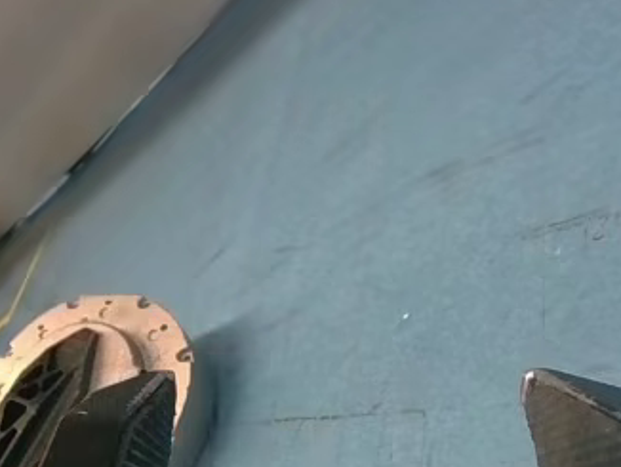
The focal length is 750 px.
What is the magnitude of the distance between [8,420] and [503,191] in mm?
196

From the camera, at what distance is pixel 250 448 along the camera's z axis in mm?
264

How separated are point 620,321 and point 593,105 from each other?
0.079 meters

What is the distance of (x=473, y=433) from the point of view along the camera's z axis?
0.195m

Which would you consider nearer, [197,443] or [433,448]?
[433,448]

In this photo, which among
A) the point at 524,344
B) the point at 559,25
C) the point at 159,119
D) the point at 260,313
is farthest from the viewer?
the point at 159,119

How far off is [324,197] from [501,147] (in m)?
0.097

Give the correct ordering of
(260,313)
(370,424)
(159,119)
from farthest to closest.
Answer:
(159,119) → (260,313) → (370,424)

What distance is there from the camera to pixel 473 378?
20.7 cm

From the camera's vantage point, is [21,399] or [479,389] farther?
[21,399]

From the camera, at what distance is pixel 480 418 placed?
197mm

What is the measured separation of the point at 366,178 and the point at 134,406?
23.8 cm

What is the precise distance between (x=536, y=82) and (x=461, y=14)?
0.266 feet

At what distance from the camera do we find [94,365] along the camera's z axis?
0.971ft

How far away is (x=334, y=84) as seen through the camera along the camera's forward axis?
39.8 cm

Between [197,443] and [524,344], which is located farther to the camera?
[197,443]

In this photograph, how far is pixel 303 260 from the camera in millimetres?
315

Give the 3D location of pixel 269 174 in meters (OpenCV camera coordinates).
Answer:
(-0.022, -0.031, 0.399)

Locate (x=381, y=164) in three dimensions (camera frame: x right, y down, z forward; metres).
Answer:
(0.029, -0.027, 0.311)

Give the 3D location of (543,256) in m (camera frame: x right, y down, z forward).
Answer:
(0.065, 0.007, 0.213)

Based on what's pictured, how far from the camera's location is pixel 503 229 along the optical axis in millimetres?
232

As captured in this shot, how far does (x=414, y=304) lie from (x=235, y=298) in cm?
12.1

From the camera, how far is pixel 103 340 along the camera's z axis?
11.89 inches
